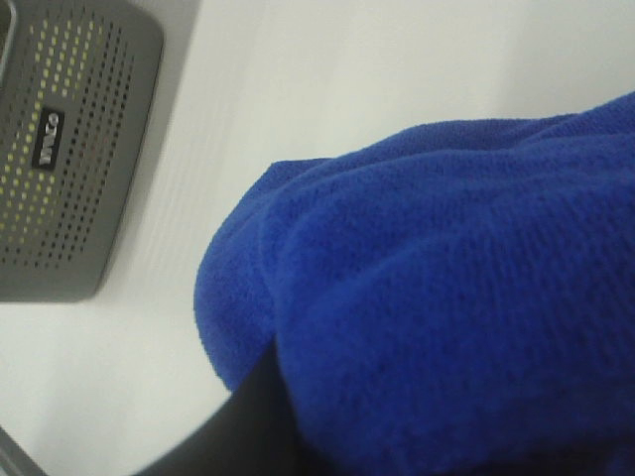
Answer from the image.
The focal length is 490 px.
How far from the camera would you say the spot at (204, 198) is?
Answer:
46.6cm.
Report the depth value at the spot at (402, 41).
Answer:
Approximately 36.9cm.
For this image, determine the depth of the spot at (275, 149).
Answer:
I'd estimate 42.5cm.
